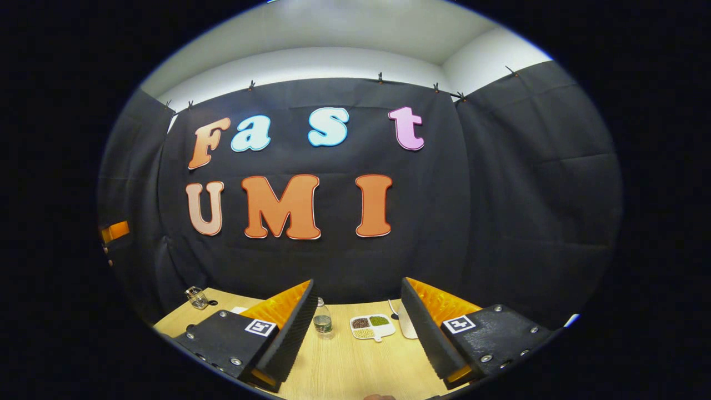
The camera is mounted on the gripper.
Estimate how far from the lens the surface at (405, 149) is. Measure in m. approx. 0.842 m
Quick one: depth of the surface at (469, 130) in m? approx. 0.868 m
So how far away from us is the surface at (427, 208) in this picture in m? approx. 0.862 m
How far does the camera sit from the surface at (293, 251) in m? approx. 0.752 m
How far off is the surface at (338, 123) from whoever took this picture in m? approx. 0.795 m
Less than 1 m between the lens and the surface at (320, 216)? yes
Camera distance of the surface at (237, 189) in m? approx. 0.721 m
